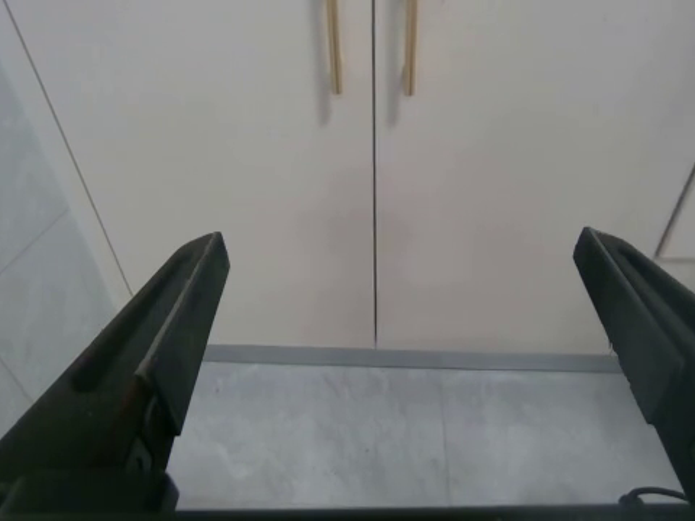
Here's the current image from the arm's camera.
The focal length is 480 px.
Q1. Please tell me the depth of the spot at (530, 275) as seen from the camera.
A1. 72.0 cm.

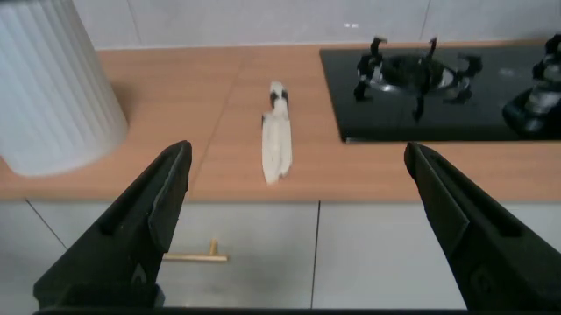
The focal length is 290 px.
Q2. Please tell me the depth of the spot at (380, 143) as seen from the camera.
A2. 38.3 cm.

